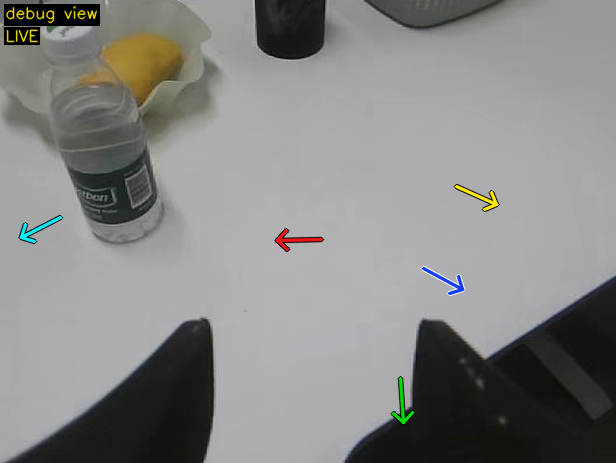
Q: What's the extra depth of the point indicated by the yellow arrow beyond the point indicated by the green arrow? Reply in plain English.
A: The extra depth of the point indicated by the yellow arrow over the point indicated by the green arrow is 12.5cm.
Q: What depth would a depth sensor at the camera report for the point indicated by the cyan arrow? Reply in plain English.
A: The camera is separated from the point indicated by the cyan arrow by 45.1cm.
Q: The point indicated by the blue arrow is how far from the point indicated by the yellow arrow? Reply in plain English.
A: The actual distance between the point indicated by the yellow arrow and the point indicated by the blue arrow is close to 9.8cm.
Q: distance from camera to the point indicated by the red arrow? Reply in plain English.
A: The range from the camera to the point indicated by the red arrow is 45.7cm.
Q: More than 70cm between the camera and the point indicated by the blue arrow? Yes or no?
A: No.
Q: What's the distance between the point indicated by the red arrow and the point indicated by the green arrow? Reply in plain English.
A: The Euclidean distance from the point indicated by the red arrow to the point indicated by the green arrow measures 16.7cm.
